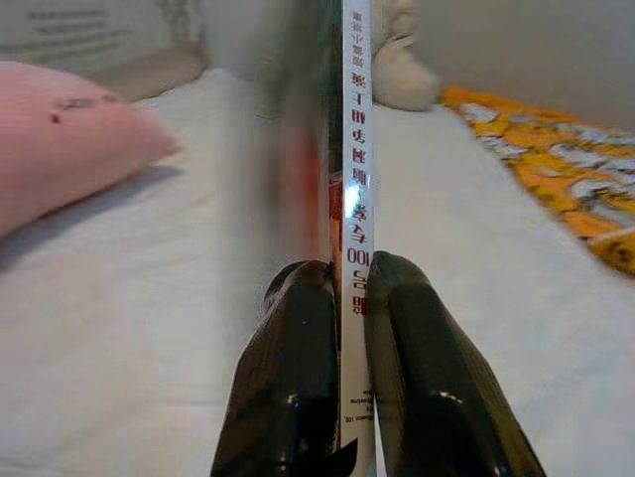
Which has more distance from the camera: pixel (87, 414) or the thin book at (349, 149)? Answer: Pixel (87, 414).
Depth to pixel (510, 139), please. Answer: 91 cm.
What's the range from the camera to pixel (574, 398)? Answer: 30 cm.
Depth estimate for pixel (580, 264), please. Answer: 48 cm.
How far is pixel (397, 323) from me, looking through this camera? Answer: 7 cm.
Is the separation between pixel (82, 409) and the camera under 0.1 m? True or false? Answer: False.
